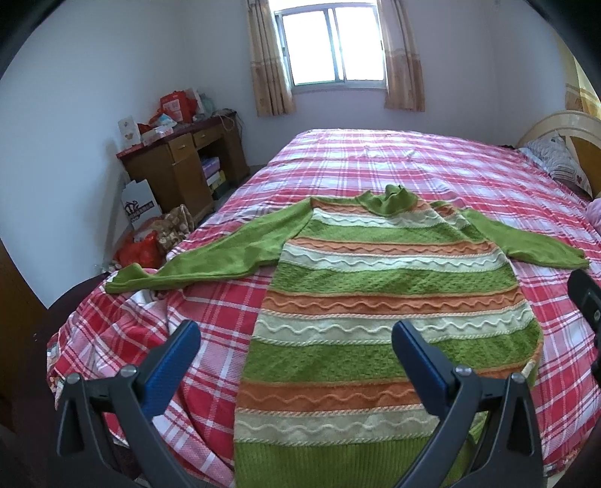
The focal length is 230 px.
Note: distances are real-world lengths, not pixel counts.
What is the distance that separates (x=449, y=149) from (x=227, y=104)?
2.175m

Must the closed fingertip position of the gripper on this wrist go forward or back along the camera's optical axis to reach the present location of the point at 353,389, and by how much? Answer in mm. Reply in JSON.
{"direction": "forward", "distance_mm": 82}

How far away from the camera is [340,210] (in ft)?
1.577

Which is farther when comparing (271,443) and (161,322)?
(161,322)

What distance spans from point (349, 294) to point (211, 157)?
2202 mm

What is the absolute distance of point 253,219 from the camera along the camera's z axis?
0.462m

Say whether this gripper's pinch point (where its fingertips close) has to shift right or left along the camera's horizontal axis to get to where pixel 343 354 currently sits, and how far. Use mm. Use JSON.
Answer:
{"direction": "right", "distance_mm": 58}

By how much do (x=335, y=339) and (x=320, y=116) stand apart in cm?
225.1

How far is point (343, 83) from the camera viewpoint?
171.3cm

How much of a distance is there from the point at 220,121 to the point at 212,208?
858mm

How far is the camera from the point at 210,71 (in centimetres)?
176.4

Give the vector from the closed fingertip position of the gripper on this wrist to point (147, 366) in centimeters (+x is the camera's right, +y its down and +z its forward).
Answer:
(-5.7, 0.8, -6.1)

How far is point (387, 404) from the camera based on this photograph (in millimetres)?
189

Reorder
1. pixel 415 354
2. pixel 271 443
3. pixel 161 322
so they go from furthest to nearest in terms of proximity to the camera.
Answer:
1. pixel 161 322
2. pixel 271 443
3. pixel 415 354

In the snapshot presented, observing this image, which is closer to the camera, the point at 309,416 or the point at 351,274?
the point at 309,416

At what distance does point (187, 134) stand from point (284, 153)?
3.386 ft

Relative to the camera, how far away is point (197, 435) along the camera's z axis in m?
0.190

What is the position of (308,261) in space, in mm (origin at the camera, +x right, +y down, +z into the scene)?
(23, 9, 355)

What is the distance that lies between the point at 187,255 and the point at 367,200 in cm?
39.7

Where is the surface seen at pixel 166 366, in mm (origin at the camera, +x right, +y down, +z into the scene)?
(-51, 44, 74)

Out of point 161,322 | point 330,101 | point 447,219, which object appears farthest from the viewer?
point 330,101

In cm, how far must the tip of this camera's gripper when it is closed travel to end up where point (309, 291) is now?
18.5

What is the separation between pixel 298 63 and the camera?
169.0cm

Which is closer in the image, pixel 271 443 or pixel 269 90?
pixel 271 443

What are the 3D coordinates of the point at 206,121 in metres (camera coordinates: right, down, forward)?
(-0.755, -1.171, 1.649)

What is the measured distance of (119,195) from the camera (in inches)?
56.11

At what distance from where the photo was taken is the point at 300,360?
24.6 centimetres
